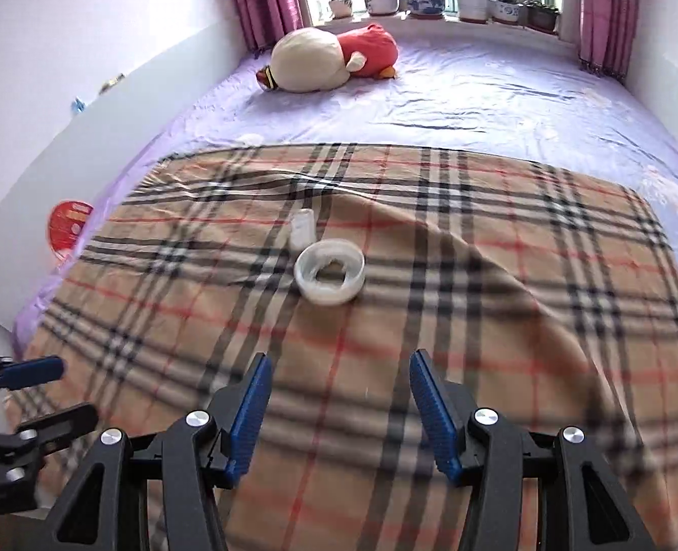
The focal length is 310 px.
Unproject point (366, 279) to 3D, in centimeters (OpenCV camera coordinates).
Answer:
(1.6, 0.2, 18.2)

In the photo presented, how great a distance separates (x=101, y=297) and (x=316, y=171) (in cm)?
22.2

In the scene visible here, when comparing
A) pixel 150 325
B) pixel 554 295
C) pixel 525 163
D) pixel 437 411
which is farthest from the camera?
pixel 525 163

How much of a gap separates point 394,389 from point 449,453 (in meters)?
0.071

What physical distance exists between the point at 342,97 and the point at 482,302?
100.5 centimetres

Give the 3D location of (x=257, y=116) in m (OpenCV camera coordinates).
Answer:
(-0.282, -0.549, 0.947)

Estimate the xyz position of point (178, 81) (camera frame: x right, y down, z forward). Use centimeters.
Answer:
(-69.1, -83.5, 101.8)

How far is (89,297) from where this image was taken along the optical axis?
21.7cm

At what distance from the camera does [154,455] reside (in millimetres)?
63

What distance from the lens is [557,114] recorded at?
75.9cm

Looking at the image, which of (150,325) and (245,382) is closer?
(245,382)

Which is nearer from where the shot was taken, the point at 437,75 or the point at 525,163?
the point at 525,163

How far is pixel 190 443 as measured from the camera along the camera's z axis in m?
0.064

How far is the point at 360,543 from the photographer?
9.8 centimetres

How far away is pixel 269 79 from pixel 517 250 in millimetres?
1180

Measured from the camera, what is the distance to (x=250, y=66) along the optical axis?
1.309 m

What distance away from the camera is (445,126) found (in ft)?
2.453

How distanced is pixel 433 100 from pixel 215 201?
0.882 metres

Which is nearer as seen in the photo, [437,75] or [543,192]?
[543,192]

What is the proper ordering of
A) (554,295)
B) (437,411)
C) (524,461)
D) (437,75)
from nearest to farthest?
(524,461) < (437,411) < (554,295) < (437,75)

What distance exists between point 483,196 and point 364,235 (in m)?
0.098

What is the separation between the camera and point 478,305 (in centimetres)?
15.8

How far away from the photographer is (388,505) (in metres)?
0.107
